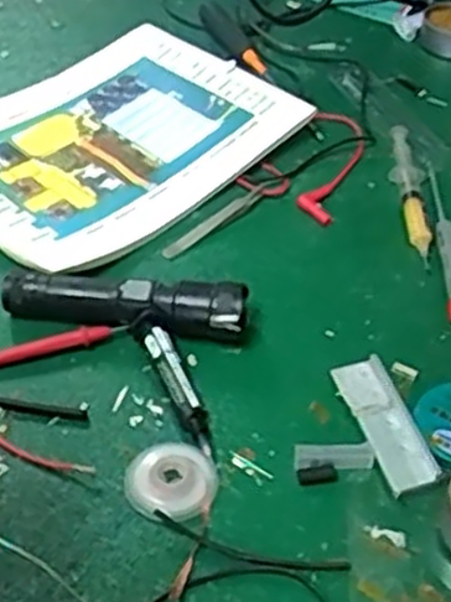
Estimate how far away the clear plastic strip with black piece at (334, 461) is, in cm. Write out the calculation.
Edges: (293, 464), (374, 462)
Real span ≈ 4.8 cm
Span in the image = √((374 - 293)² + (464 - 462)²) = 81 px
Focal length ≈ 910 px
Distance from the camera = focal length × real span / span in the image = 910 × 4.8 / 81 = 53.9 cm
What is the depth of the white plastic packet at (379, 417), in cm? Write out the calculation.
Edges: (354, 363), (420, 488)
Real span ≈ 8.7 cm
Span in the image = √((420 - 354)² + (488 - 363)²) = 141 px
Distance from the camera = focal length × real span / span in the image = 910 × 8.7 / 141 = 56.1 cm
